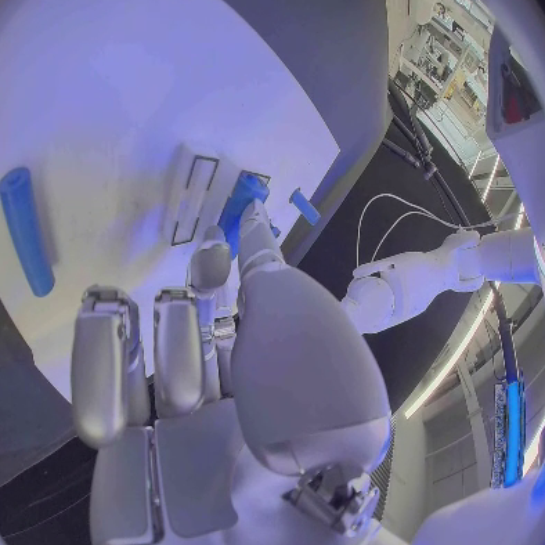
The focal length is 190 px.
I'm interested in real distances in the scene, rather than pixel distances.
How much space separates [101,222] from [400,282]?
413 millimetres

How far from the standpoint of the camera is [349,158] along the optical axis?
371 mm

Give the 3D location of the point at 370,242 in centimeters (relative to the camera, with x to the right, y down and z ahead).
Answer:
(39.1, -9.7, 69.3)

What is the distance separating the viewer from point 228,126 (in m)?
0.106

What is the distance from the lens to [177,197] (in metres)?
0.104

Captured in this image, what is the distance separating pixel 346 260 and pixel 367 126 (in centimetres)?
47.8

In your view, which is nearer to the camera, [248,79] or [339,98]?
[248,79]

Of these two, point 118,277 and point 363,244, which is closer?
point 118,277

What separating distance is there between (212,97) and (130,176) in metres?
0.056

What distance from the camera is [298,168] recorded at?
218mm

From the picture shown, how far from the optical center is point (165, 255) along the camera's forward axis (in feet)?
0.437

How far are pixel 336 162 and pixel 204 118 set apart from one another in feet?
0.970

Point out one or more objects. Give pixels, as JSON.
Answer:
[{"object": "blue cylinder", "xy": [26, 227]}]

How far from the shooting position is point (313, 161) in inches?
9.32

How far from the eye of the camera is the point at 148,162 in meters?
0.078

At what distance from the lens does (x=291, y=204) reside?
27.0cm

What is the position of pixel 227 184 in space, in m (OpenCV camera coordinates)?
(-0.031, -0.050, 0.124)

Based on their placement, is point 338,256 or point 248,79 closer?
point 248,79
